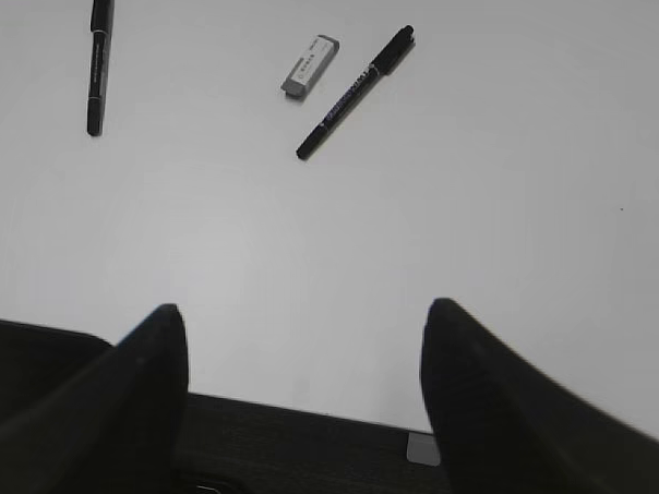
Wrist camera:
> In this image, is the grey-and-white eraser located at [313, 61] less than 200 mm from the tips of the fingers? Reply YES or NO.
NO
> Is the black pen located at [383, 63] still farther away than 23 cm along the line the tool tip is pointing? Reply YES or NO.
YES
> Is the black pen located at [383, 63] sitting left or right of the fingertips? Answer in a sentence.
From the hand's current position, the black pen located at [383, 63] is to the right.
